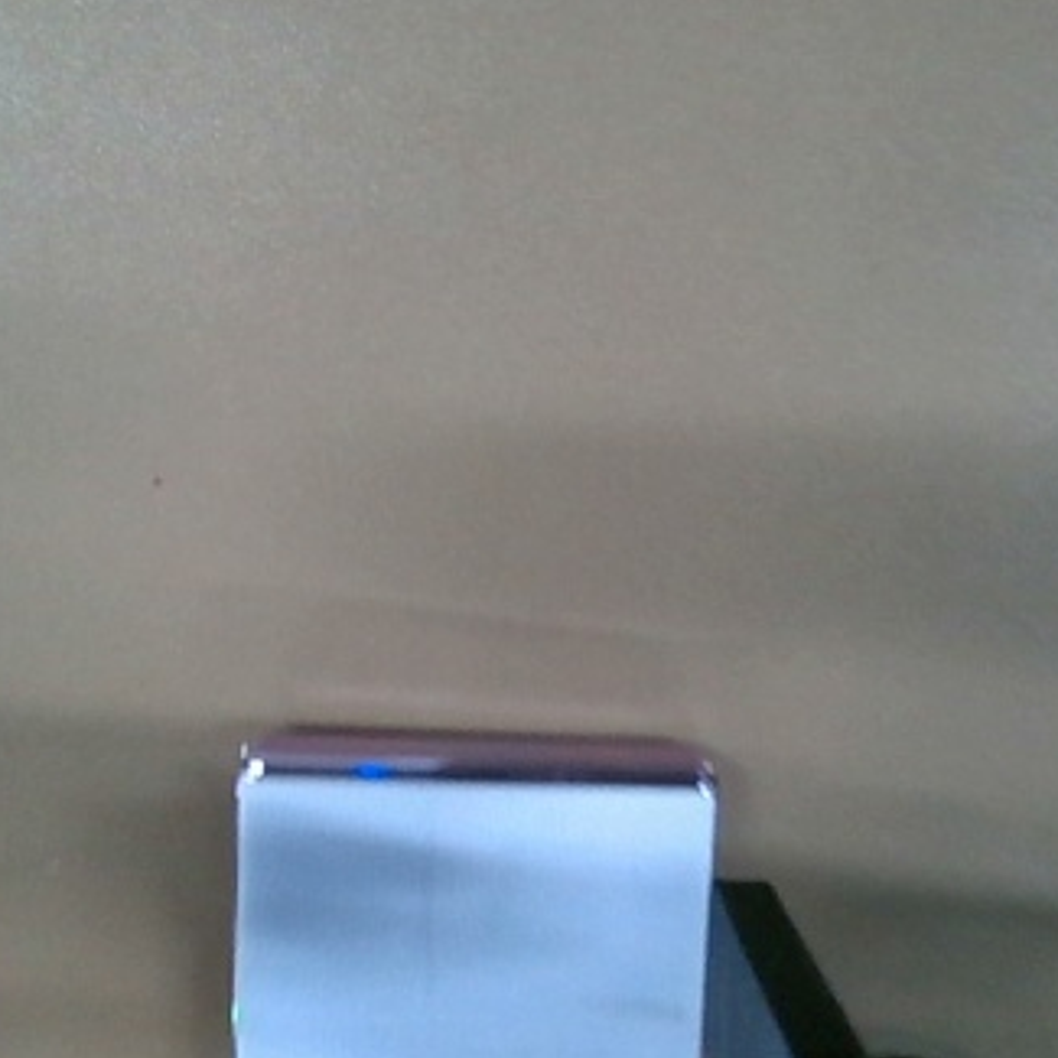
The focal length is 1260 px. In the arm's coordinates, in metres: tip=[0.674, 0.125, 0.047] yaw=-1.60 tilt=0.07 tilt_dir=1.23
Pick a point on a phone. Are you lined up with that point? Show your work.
Phone: pixel (473, 909)
Where the gripper would land: (376, 820)
Error right in the image ≈ 0.014 m
Error up in the image ≈ -0.015 m
Image right, in the arm's axes = (cos(yaw), sin(yaw)) = (cos(-1.60), sin(-1.60)) = (-0.029, -1.000)
Image up, in the arm's axes = (-sin(yaw), cos(yaw)) = (1.000, -0.029)
Move = error right × image right + error up × image up = 0.014 × (-0.029, -1.000) + (-0.015) × (1.000, -0.029) = (-0.015, -0.014) m
Target = tip + move = (0.674, 0.125) + (-0.015, -0.014) = (0.659, 0.111) m
Length of the move = √((-0.015)² + (-0.014)²) = 0.021 m
Lined up (within 0.02 m)? 0.021 ≥ 0.02, so no
